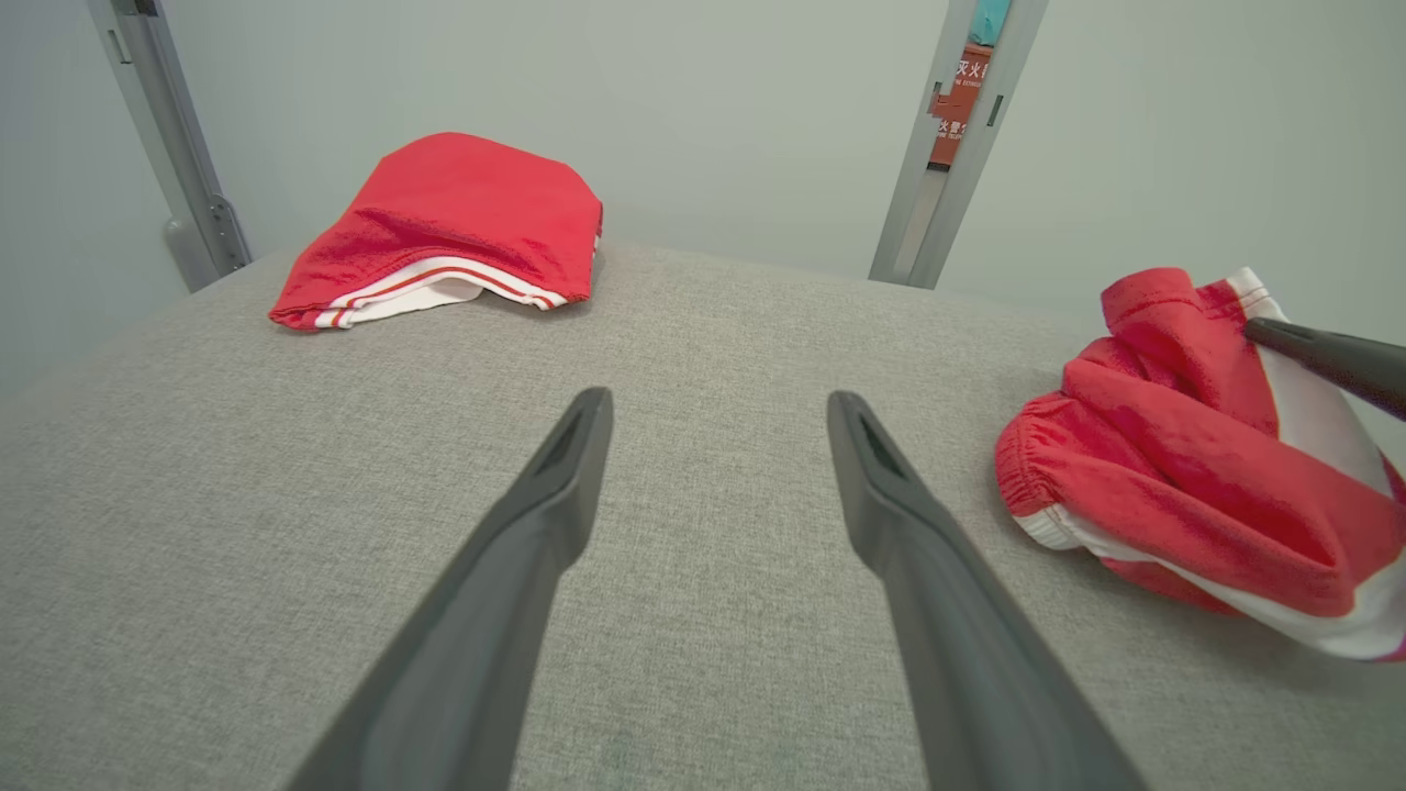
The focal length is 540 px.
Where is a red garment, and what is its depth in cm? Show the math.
Pixel: (470, 218)
Opposite edges: (318, 237), (601, 211)
Span in pixels = sqrt((601 - 318)**2 + (237 - 211)**2) = 284 px
True span ~ 17.5 cm
Depth = focal length * true span / span in pixels = 540 * 17.5 / 284 = 33.3 cm
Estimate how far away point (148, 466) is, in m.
0.22
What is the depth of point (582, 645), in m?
0.18
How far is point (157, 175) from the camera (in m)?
0.64
